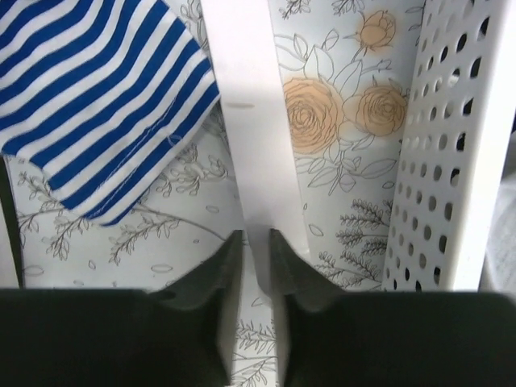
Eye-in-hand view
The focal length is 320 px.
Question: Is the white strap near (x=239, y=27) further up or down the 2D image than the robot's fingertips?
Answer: Up.

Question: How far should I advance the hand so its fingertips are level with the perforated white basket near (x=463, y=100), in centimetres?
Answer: 1.1 centimetres.

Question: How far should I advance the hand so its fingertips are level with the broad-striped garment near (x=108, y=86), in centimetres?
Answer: 4.1 centimetres.

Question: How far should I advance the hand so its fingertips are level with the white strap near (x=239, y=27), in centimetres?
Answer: 6.8 centimetres.

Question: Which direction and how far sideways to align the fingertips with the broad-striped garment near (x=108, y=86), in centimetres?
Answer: Left: 6.3 centimetres.

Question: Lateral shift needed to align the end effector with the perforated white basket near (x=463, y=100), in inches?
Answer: Right: 2.7 inches.

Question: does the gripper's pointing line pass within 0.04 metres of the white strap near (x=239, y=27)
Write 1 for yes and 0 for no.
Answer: 0

